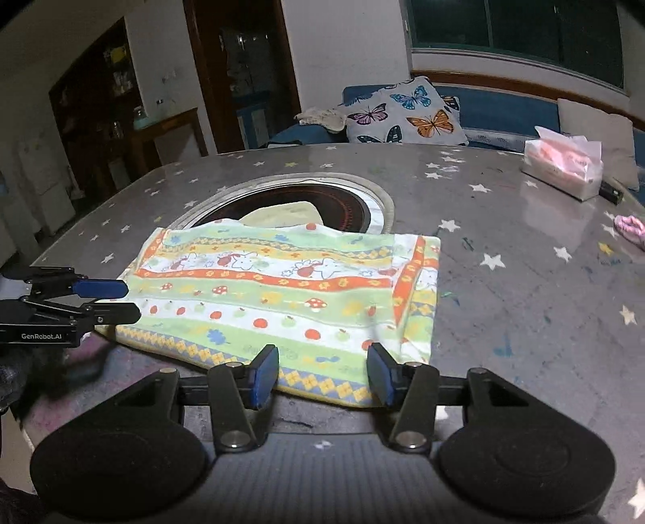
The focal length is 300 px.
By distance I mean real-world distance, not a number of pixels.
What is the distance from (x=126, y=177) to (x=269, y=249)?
3.304 m

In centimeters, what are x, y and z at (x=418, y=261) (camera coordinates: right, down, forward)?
(7.4, -1.5, 22.4)

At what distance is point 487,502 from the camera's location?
34 millimetres

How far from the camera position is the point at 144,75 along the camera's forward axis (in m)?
1.978

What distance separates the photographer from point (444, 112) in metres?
1.314

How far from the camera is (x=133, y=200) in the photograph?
0.559m

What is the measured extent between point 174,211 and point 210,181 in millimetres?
122

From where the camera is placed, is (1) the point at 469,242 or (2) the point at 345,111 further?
(2) the point at 345,111

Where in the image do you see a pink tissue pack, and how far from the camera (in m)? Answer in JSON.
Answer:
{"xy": [564, 165], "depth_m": 0.306}

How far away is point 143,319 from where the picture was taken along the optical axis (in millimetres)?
220

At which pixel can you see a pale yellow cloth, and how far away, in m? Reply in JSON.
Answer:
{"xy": [282, 214], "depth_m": 0.342}

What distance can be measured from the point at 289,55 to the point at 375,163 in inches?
73.14

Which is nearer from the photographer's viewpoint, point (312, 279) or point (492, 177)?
point (312, 279)

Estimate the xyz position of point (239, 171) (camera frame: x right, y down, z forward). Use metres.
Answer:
(-0.163, -0.212, 0.540)

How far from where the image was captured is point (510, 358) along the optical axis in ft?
0.532

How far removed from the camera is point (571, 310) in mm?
177

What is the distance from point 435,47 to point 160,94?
244.4 cm

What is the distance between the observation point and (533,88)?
1.360m

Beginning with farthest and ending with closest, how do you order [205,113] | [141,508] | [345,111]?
[205,113], [345,111], [141,508]
